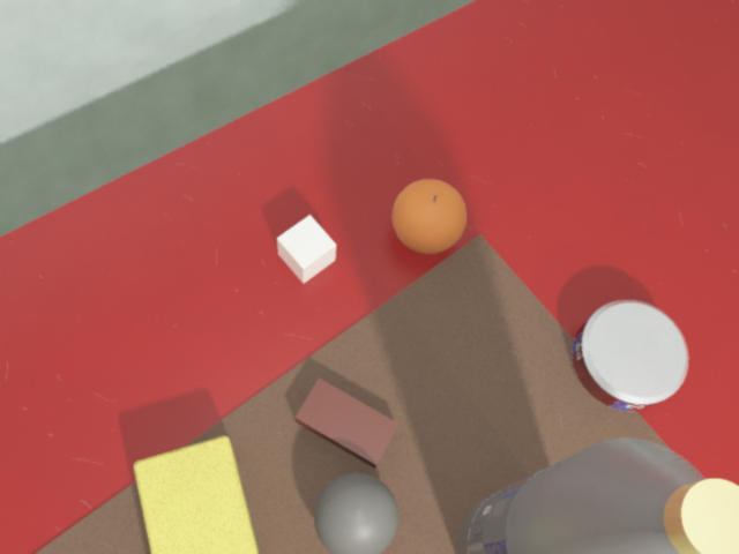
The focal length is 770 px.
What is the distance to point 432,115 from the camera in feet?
2.344

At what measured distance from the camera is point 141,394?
602mm

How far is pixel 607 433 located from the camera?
61.3cm

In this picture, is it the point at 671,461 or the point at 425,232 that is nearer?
the point at 671,461

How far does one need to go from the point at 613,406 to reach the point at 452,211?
201 millimetres

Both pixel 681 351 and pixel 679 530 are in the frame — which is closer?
pixel 679 530

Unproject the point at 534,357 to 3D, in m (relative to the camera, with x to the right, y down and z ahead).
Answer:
(0.135, 0.066, 0.632)

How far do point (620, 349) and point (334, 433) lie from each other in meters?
0.232

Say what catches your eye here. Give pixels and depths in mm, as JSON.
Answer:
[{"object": "cube", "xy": [306, 248], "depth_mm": 620}, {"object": "ball", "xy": [356, 515], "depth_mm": 519}, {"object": "block", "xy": [346, 423], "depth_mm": 583}, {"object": "can", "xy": [629, 356], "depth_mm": 601}]

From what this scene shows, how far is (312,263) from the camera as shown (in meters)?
0.620

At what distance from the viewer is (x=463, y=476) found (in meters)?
0.593

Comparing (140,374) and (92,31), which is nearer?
(140,374)

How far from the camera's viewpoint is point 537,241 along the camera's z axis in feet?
2.212

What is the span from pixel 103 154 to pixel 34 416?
1.340 ft

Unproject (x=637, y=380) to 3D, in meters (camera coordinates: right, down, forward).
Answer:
(0.206, 0.079, 0.594)

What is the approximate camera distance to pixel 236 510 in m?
0.536

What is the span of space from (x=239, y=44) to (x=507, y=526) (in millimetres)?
649

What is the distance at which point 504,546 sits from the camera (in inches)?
17.07
